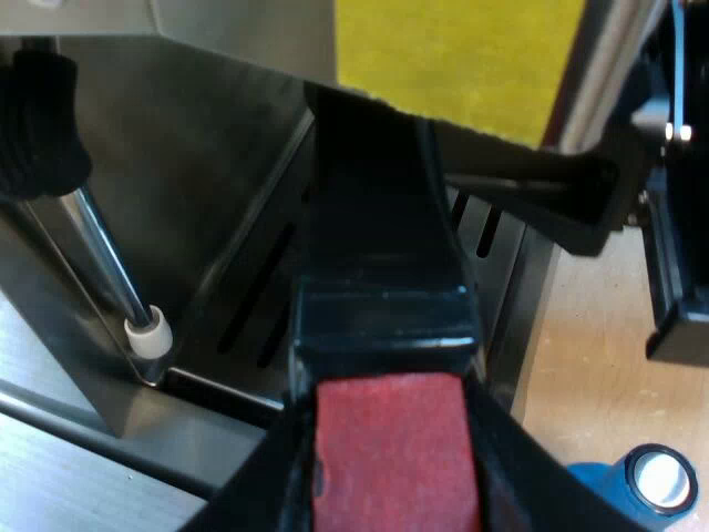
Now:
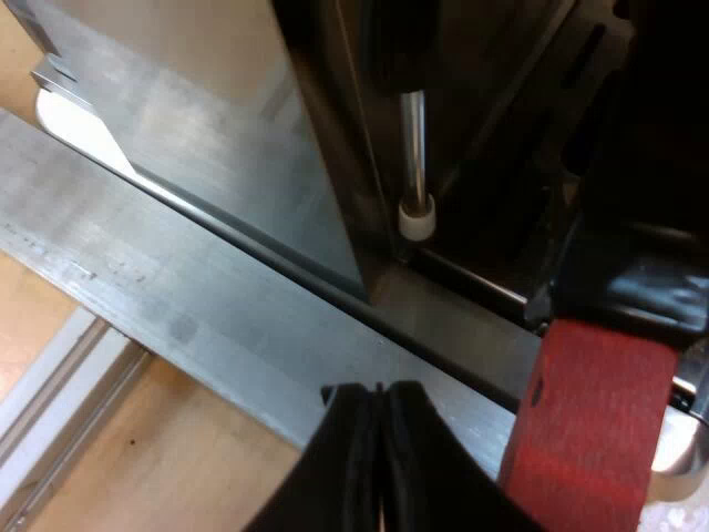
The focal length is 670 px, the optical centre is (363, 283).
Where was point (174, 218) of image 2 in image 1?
out of view
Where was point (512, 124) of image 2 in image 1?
[257, 242]
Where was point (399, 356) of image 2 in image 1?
[152, 489]
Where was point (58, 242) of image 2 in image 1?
out of view
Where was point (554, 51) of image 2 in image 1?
[292, 176]
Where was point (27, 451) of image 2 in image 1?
out of view
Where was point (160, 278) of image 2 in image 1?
out of view
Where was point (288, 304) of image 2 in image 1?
[24, 451]
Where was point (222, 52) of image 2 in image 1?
out of view
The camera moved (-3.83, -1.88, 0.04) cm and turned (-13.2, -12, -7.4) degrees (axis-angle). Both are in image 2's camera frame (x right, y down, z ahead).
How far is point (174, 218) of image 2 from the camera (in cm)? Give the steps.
In image 1: out of view, so can't triangulate
Depth by eye ~ 27.2 cm
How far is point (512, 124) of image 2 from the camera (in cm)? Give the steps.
In image 1: (257, 242)
Lens distortion: small
Corrected for the turn = (257, 242) rotated by (13.2, 12, 7.4) degrees = (414, 78)
Parallax in x = 414 - 512 = -98 px
Pixels from centre = 414 - 363 = 51 px
Depth = (focal length * move right - pixels from centre * move ahead) / parallax = (670 * (-3.83) - 51 * 0.04) / (-98) = (-2566.1 - 2.04) / (-98) = -2568.14 / (-98) = 26.2 cm
